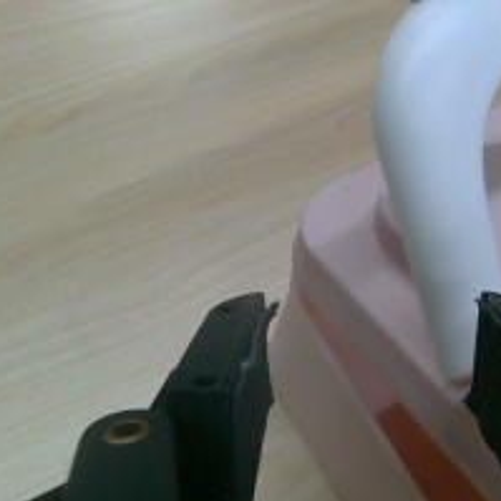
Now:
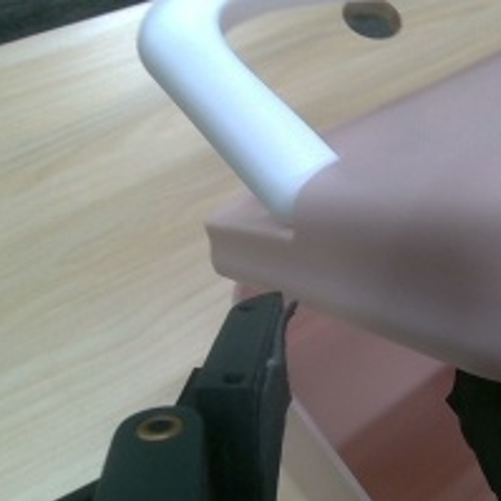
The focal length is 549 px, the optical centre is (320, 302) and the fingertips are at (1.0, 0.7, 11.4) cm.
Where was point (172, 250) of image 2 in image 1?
[206, 207]
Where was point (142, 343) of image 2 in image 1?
[168, 302]
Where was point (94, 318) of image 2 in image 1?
[121, 271]
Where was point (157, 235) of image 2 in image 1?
[191, 190]
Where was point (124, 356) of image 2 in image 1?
[149, 313]
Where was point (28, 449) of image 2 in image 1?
[47, 401]
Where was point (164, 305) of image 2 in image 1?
[195, 264]
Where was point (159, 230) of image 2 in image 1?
[194, 185]
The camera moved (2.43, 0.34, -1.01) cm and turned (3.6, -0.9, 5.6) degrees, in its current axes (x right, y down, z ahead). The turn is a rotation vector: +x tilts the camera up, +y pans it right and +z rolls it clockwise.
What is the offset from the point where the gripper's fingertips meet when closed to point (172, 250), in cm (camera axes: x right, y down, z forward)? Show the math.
In image 1: (206, 207)
Lens distortion: small
Without the rotation = (206, 207) rotated by (-3.6, 0.9, -5.6) degrees = (209, 253)
Parallax in x = 209 − 172 = 37 px
Pixels from centre = 209 − 320 = -111 px
Depth = (focal length × move right − pixels from centre × move ahead) ÷ parallax = (549 × 2.43 − (-111) × (-1.01)) ÷ 37 = (1334.07 − 112.11) ÷ 37 = 1221.96 ÷ 37 = 33.0 cm
Right of the camera = (x − centre x) × depth ÷ focal length = (172 − 320) × 33.0 ÷ 549 = -8.9 cm
Down from the camera = (y − centre y) × depth ÷ focal length = (250 − 302) × 33.0 ÷ 549 = -3.1 cm
From the fingertips = (right, down, depth) − fingertips = (-8.9, -3.1, 33.0) − (1.0, 0.7, 11.4) = (-9.9, -3.8, 21.6) cm
Is that point where the fingertips would close? no
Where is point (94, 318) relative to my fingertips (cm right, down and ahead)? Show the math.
In image 1: (121, 271)
Lens distortion: small
Without the rotation = (121, 271) rotated by (-3.6, 0.9, -5.6) degrees = (130, 325)
Parallax in x = 130 − 94 = 36 px
Pixels from centre = 130 − 320 = -190 px
Depth = (focal length × move right − pixels from centre × move ahead) ÷ parallax = (549 × 2.43 − (-190) × (-1.01)) ÷ 36 = (1334.07 − 191.9) ÷ 36 = 1142.17 ÷ 36 = 31.7 cm
Right of the camera = (x − centre x) × depth ÷ focal length = (94 − 320) × 31.7 ÷ 549 = -13.0 cm
Down from the camera = (y − centre y) × depth ÷ focal length = (318 − 302) × 31.7 ÷ 549 = 0.9 cm
From the fingertips = (right, down, depth) − fingertips = (-13.0, 0.9, 31.7) − (1.0, 0.7, 11.4) = (-14.0, 0.2, 20.3) cm
Is that point where the fingertips would close? no
